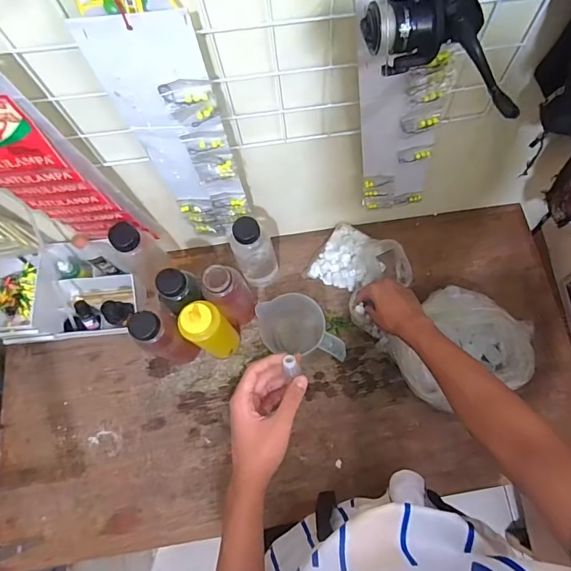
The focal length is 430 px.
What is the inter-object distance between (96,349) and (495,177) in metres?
0.759

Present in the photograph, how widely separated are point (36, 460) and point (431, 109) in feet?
2.590

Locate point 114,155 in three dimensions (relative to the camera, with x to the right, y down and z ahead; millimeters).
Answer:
(-216, -168, 572)

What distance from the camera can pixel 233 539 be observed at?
0.440 m

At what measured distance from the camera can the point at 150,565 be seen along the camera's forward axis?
4.413 feet

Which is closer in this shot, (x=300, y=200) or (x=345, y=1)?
(x=345, y=1)

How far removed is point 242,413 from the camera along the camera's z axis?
1.592 ft

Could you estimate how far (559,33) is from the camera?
434 mm

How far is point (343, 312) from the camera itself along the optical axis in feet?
2.545

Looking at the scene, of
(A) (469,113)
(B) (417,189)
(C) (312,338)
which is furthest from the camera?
(C) (312,338)

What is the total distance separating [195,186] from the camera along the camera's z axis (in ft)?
1.969

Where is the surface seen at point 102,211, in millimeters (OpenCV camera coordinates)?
(-248, -103, 616)

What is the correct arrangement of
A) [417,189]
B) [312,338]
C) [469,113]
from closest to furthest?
[469,113] → [417,189] → [312,338]

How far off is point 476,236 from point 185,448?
0.649 m

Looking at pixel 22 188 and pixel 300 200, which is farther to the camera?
pixel 300 200

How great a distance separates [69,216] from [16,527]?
484mm

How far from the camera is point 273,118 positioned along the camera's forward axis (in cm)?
53.0

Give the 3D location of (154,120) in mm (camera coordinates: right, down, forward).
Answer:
(-136, -175, 467)

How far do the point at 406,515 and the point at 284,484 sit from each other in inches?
12.54

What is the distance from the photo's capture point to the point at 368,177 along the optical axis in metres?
0.649

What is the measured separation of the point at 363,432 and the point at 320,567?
0.358m

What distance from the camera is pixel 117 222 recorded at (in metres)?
0.648

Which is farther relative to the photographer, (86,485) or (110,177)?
(86,485)
